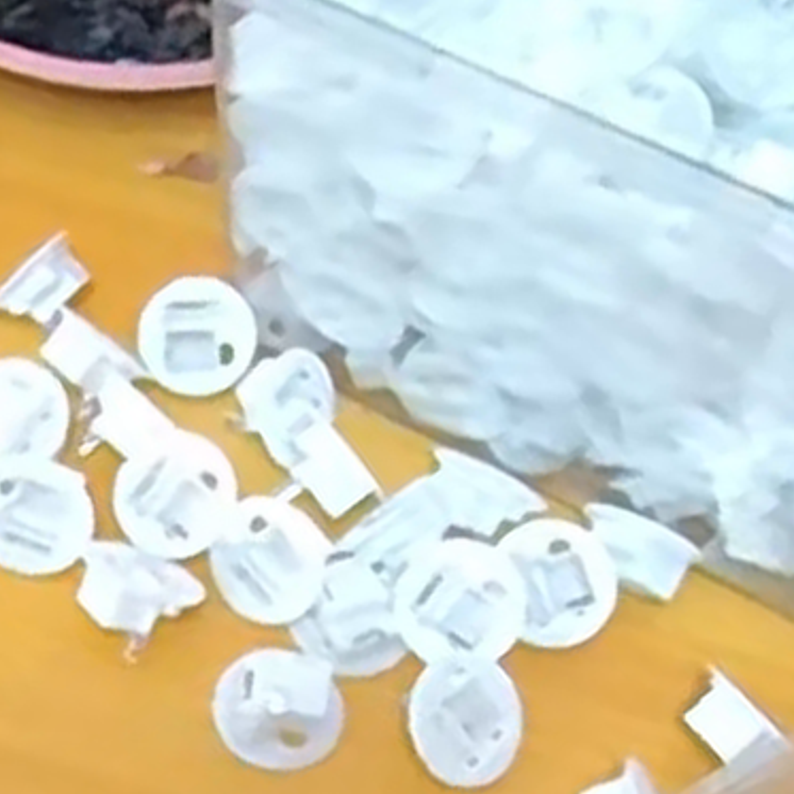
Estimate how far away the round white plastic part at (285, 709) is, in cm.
41.1
